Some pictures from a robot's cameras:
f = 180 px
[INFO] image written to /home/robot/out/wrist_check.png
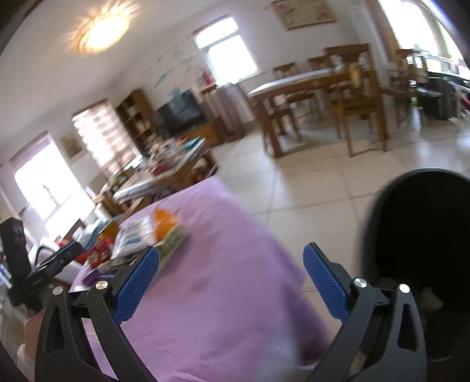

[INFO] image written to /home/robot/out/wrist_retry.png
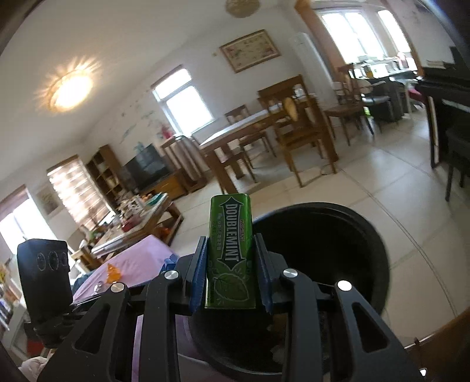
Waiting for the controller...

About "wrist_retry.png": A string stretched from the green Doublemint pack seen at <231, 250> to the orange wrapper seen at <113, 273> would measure 0.46 m.
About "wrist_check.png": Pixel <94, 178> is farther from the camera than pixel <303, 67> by 0.60 m.
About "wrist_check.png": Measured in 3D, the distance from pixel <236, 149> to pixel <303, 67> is 1.83 m.
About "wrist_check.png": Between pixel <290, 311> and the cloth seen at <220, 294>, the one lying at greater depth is the cloth seen at <220, 294>.
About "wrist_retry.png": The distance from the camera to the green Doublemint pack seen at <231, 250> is 0.10 m.
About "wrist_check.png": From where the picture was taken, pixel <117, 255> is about 0.29 m away.
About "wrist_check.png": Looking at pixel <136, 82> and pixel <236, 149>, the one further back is pixel <136, 82>.
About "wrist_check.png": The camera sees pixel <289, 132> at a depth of 2.31 m.
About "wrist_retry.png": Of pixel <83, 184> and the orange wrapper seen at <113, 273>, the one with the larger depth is pixel <83, 184>.
